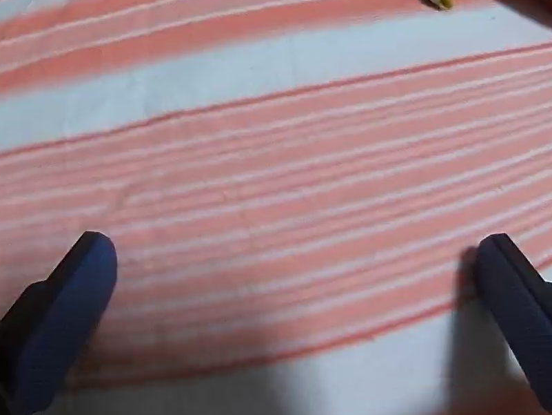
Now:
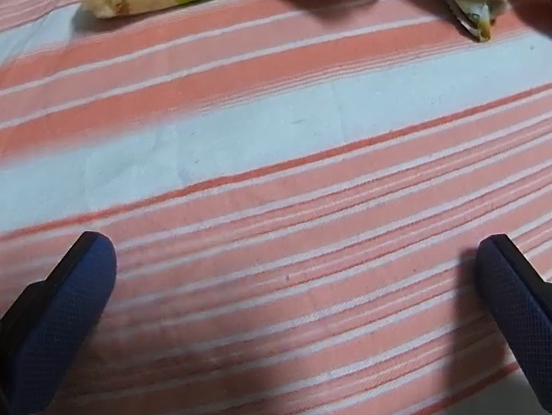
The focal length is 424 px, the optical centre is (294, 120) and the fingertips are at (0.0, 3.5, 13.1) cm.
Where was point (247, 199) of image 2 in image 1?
[200, 131]
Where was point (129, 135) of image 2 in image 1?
[107, 77]
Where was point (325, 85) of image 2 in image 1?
[282, 40]
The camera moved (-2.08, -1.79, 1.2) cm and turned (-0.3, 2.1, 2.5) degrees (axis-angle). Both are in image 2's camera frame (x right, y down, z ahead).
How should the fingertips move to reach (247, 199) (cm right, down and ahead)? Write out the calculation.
Match in image 1: (200, 131)
Lens distortion: small
With the camera's turn undone = (200, 131) rotated by (0.3, -2.1, -2.5) degrees = (184, 133)
Parallax in y = 133 - 199 = -66 px
Pixels from centre = 133 - 120 = 13 px
Depth = (focal length * move down - pixels from centre * move ahead) / parallax = (424 * (-1.79) - 13 * 1.2) / (-66) = (-758.96 - 15.6) / (-66) = -774.56 / (-66) = 11.7 cm
Right of the camera = (x - centre x) * depth / focal length = (247 - 294) * 11.7 / 424 = -1.3 cm
Down from the camera = (y - centre y) * depth / focal length = (199 - 120) * 11.7 / 424 = 2.2 cm
Offset = (right, down, depth) - fingertips = (-1.3, 2.2, 11.7) - (0.0, 3.5, 13.1) = (-1.3, -1.3, -1.4) cm
Between the fingers? maybe
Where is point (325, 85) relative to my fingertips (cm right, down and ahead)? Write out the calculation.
Match in image 1: (282, 40)
Lens distortion: small
With the camera's turn undone = (282, 40) rotated by (0.3, -2.1, -2.5) degrees = (263, 38)
Parallax in x = 263 - 325 = -62 px
Pixels from centre = 263 - 294 = -31 px
Depth = (focal length * move right - pixels from centre * move ahead) / parallax = (424 * (-2.08) - (-31) * 1.2) / (-62) = (-881.92 - (-37.2)) / (-62) = -844.72 / (-62) = 13.6 cm
Right of the camera = (x - centre x) * depth / focal length = (325 - 294) * 13.6 / 424 = 1.0 cm
Down from the camera = (y - centre y) * depth / focal length = (85 - 120) * 13.6 / 424 = -1.1 cm
Offset = (right, down, depth) - fingertips = (1.0, -1.1, 13.6) - (0.0, 3.5, 13.1) = (1.0, -4.6, 0.5) cm
Between the fingers? no
